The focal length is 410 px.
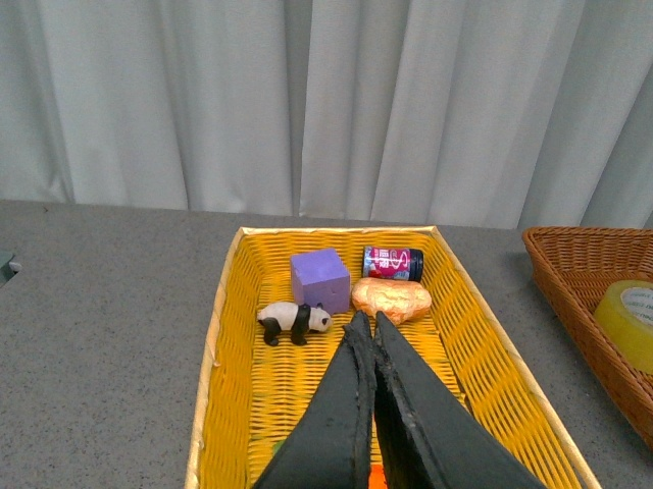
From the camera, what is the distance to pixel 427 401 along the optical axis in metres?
0.069

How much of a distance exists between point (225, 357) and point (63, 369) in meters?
0.188

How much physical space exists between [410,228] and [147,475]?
424mm

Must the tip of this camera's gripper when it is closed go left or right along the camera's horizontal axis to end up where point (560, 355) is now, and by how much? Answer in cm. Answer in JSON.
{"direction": "right", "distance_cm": 26.4}

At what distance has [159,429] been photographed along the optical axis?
1.214ft

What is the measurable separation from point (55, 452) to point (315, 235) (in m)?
0.365

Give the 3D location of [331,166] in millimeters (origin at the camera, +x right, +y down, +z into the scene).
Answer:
(8, -135, 650)

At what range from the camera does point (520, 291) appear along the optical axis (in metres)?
0.571

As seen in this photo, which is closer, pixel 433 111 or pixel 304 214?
pixel 433 111

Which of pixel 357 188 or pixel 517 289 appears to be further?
pixel 357 188

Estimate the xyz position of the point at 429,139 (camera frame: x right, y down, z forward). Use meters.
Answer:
(0.158, -0.172, 0.624)

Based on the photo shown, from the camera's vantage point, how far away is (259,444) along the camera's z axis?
1.161 feet

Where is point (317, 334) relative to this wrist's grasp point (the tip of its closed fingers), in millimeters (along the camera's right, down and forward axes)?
(-20, 79, 372)

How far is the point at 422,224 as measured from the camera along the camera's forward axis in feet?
2.378

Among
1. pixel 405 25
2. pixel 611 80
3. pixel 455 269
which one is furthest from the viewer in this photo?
pixel 611 80

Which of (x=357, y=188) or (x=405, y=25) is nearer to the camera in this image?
(x=405, y=25)

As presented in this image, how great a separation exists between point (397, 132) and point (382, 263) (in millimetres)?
215

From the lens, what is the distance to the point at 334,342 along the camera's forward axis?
465mm

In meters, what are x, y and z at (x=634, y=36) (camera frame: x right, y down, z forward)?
(0.426, -0.298, 0.560)

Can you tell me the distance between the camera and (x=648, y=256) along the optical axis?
604 mm

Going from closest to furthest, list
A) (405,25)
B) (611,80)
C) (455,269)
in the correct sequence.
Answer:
(455,269), (405,25), (611,80)

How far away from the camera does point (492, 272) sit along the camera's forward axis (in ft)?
1.990

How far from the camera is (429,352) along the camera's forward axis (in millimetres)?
459

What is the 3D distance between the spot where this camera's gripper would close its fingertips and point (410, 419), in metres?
0.036

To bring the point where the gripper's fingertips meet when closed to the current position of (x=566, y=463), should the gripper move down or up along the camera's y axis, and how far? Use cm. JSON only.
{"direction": "down", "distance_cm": 13.9}

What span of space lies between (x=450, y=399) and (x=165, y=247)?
610 mm

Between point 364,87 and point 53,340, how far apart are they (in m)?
0.521
